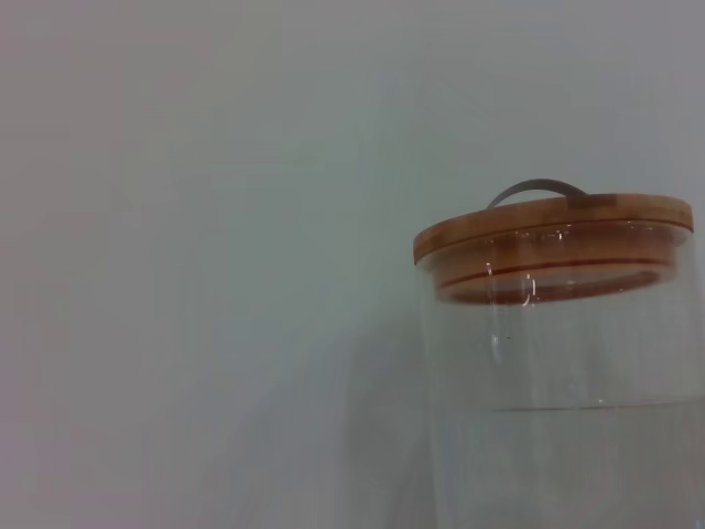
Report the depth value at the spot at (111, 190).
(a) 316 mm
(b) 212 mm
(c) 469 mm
(c) 469 mm
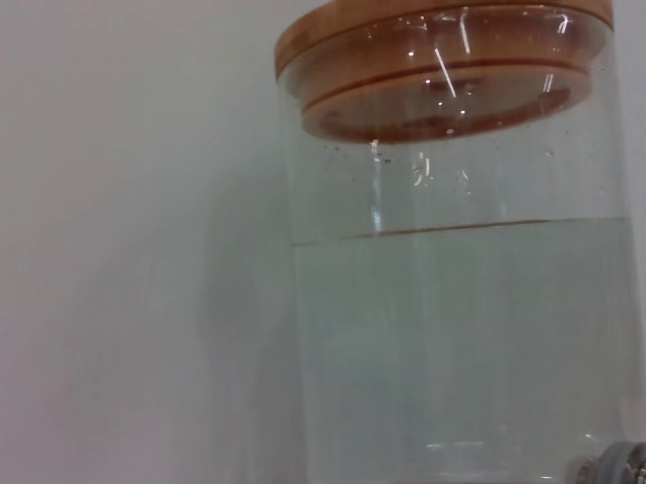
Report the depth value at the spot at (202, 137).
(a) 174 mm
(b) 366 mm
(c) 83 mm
(b) 366 mm
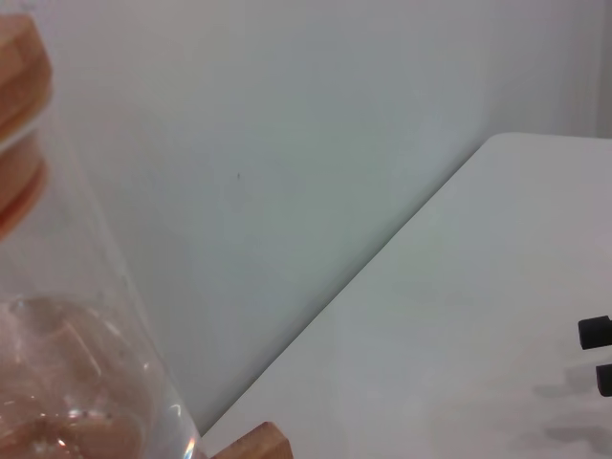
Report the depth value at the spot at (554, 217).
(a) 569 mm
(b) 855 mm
(a) 569 mm
